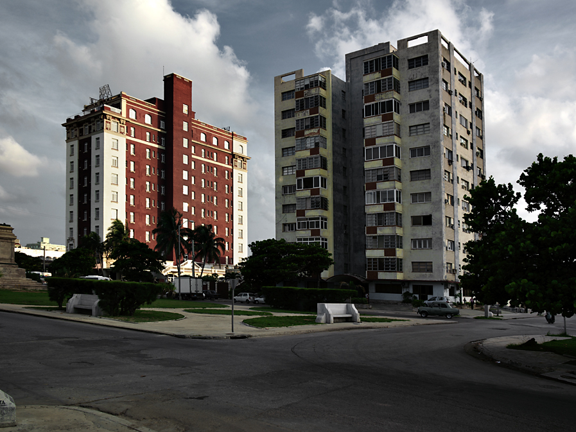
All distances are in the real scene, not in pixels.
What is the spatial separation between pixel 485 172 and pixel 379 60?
86.4ft

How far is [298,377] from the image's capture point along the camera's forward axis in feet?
37.4

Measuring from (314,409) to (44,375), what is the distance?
6303 mm

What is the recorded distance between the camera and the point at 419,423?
25.6 ft

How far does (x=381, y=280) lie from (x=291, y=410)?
2277 inches

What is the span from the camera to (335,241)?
233 ft

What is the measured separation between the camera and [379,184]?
6549 cm

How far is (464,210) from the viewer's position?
6766 cm

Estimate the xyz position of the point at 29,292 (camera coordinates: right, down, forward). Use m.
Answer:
(-24.13, 7.12, 45.19)

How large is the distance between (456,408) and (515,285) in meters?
5.53

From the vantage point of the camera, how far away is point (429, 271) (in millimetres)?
62510

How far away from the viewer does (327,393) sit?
978 centimetres

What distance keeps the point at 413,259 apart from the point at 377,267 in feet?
16.1

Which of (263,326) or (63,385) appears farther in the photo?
(263,326)

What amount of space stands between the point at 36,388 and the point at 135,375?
212 centimetres

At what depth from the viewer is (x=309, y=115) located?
6982 centimetres

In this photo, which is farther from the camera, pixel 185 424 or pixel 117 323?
pixel 117 323

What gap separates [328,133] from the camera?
7027 centimetres

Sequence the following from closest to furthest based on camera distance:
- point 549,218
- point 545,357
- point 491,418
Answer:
point 491,418 → point 549,218 → point 545,357

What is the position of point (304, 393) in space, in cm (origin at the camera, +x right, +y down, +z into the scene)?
(32, 354, 971)

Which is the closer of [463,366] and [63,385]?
[63,385]

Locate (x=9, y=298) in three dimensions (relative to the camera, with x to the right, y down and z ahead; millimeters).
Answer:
(-20265, 6022, 35234)

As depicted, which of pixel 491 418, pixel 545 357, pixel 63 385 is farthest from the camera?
pixel 545 357
